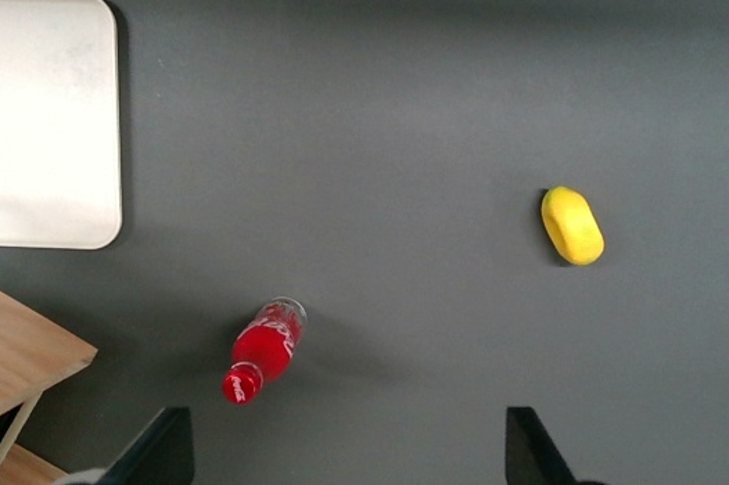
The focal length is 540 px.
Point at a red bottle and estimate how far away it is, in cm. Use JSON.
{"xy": [266, 344], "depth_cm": 46.7}
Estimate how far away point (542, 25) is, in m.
0.56
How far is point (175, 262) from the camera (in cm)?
59.2
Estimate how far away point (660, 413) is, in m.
0.61
